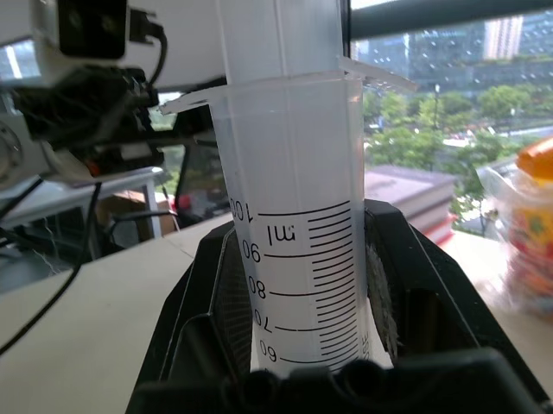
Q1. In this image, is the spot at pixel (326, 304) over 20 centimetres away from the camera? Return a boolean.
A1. False

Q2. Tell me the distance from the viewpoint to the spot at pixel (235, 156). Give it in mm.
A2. Approximately 77 millimetres.

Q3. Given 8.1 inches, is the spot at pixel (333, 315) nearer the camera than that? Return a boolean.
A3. True

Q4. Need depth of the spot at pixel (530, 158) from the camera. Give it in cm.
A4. Approximately 30.8 centimetres.

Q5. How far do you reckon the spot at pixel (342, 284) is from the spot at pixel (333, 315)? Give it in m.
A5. Approximately 0.009 metres.

